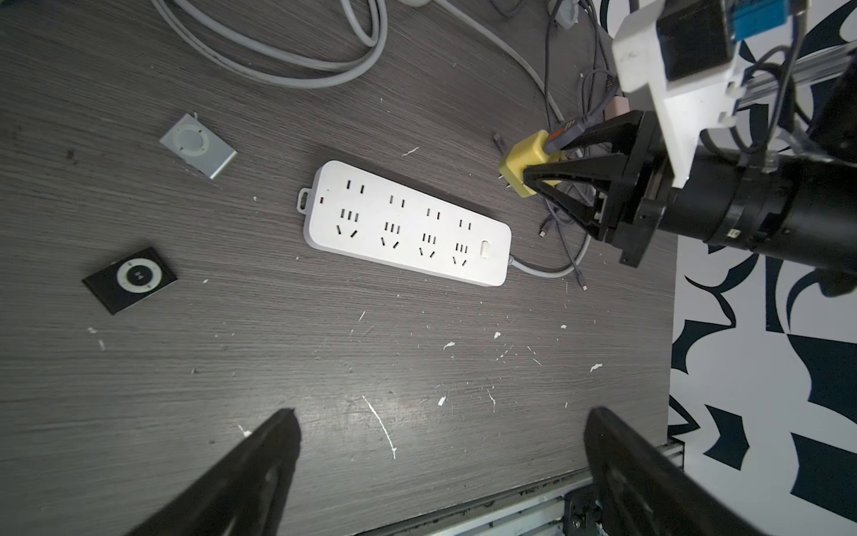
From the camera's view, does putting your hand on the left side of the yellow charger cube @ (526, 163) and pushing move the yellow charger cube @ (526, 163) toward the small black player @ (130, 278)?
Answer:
No.
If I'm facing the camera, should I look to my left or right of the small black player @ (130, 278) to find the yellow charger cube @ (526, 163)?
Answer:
Left.
